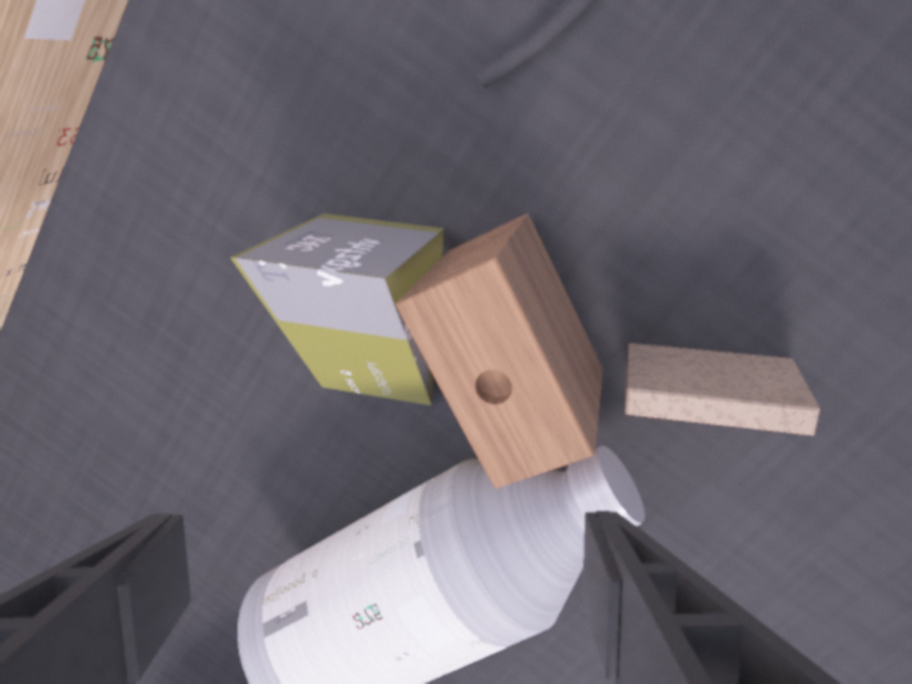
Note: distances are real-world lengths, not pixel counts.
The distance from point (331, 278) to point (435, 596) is 11.8 cm.
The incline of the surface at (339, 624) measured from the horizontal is 26 degrees.
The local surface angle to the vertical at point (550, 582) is 49 degrees.
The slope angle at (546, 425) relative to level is 0 degrees.
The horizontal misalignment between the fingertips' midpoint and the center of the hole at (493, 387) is 1.6 cm.
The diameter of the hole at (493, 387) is 1.1 cm.
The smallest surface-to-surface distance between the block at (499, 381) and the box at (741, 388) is 0.9 cm.
